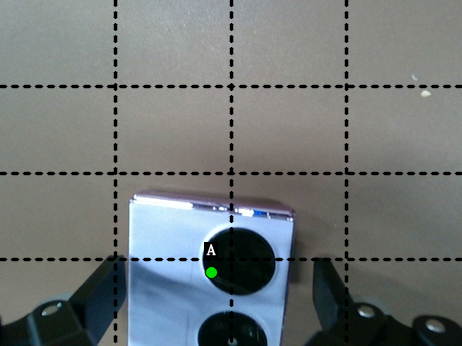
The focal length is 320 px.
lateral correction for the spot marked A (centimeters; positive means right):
-0.4
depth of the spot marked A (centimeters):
14.1
